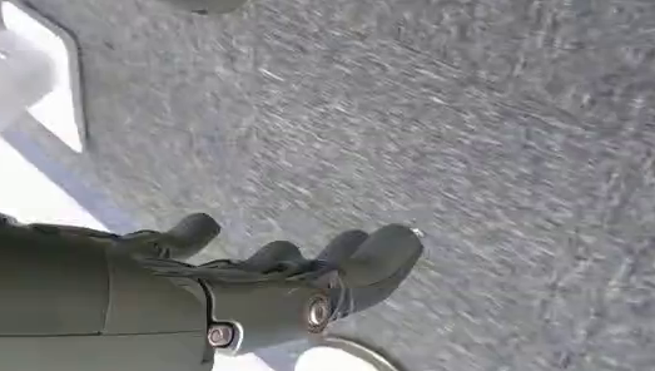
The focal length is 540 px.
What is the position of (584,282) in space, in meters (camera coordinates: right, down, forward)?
(0.310, 0.118, 0.699)

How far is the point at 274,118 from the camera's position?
90.5cm

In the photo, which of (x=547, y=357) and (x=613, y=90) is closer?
(x=613, y=90)

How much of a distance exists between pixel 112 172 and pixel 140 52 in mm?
446

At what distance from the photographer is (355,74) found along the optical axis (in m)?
0.770

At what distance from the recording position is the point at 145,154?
123.3 cm

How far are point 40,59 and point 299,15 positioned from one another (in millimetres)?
835

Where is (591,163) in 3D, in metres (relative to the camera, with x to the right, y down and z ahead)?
(0.290, -0.025, 0.632)

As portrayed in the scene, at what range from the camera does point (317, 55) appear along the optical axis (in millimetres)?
796

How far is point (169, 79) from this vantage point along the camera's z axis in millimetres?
1043

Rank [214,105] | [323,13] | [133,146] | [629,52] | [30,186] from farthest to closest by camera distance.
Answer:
[30,186] → [133,146] → [214,105] → [323,13] → [629,52]

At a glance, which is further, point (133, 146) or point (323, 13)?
point (133, 146)

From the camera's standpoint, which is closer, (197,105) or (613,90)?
(613,90)

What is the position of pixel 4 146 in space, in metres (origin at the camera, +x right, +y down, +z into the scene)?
(-1.218, -0.148, 1.913)

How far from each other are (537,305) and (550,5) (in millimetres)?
386

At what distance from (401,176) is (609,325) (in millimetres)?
315

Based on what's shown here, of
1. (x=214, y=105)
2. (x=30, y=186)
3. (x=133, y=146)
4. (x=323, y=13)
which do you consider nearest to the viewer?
(x=323, y=13)

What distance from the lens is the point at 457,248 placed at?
0.790m

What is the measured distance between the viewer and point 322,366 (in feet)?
3.476

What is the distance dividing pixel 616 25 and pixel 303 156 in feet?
1.581

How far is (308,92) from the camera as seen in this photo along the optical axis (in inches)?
32.83

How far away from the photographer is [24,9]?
127.2 cm

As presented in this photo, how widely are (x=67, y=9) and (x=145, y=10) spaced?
1.035ft
